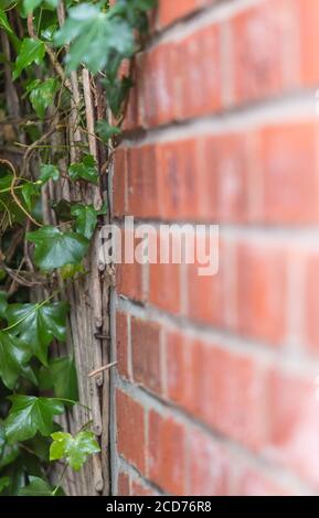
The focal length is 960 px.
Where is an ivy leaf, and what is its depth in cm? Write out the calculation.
Position in the image: (94, 38)
Edges: (55, 35), (134, 40)
Size in the image = sqrt((134 - 55)^2 + (40 - 35)^2) = 79 px
Actual size ≈ 6.1 cm
Distance = focal length * actual size / size in the image = 960 * 6.1 / 79 = 74.1 cm
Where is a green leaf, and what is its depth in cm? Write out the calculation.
Position in the image: (57, 247)
Edges: (27, 238), (87, 249)
Size in the image = sqrt((87 - 27)^2 + (249 - 238)^2) = 61 px
Actual size ≈ 6.4 cm
Distance = focal length * actual size / size in the image = 960 * 6.4 / 61 = 100.7 cm
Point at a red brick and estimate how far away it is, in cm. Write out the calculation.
Position in the image: (230, 394)
Edges: (201, 342), (258, 449)
Size in the image = sqrt((258 - 201)^2 + (449 - 342)^2) = 121 px
Actual size ≈ 8.3 cm
Distance = focal length * actual size / size in the image = 960 * 8.3 / 121 = 65.9 cm
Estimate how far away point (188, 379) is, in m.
0.705
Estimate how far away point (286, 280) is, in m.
0.609
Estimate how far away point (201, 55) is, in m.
0.677
